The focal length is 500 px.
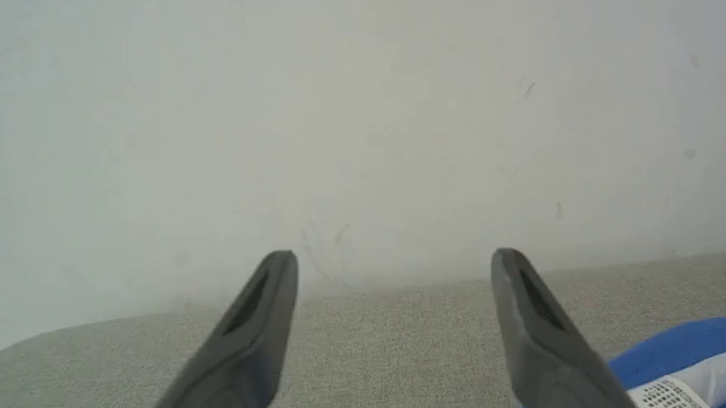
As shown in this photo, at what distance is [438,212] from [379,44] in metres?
0.18

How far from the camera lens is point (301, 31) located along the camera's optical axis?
420mm

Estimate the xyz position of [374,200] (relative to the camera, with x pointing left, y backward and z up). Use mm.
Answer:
(-12, -498, 3)

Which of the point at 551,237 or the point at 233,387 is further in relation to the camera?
the point at 551,237

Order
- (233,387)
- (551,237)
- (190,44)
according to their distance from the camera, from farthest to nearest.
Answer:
(551,237), (190,44), (233,387)

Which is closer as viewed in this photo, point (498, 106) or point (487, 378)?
point (487, 378)

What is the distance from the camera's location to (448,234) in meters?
0.51

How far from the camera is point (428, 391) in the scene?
0.953 ft

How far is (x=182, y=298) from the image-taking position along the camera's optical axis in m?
0.58

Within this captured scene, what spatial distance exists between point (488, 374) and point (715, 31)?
0.36m

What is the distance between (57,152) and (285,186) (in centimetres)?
21.4

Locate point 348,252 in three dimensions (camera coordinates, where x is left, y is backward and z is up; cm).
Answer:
(1.4, -53.2, -5.1)

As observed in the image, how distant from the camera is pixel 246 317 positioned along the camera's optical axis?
90mm

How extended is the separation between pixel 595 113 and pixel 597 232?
132mm

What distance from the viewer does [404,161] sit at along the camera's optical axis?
475mm

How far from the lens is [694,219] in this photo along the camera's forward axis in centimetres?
48.2

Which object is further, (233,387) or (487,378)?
(487,378)

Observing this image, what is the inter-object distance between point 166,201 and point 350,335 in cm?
25.9

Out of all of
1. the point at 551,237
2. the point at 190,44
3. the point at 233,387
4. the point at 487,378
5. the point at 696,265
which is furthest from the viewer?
the point at 551,237

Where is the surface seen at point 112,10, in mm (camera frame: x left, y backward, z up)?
(206, -422, 160)

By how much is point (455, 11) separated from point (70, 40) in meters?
0.33

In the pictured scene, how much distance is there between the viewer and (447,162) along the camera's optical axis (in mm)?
472

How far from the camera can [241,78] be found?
1.456 ft
